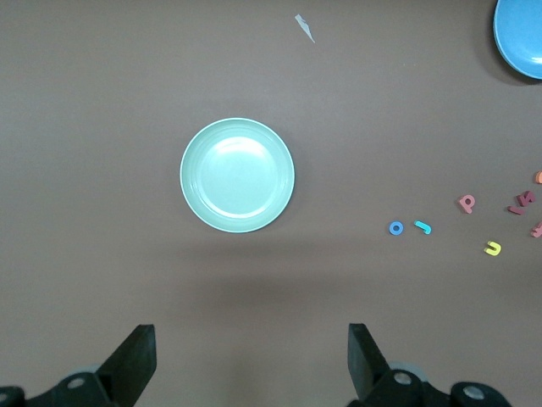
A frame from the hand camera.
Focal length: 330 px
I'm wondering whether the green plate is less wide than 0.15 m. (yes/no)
No.
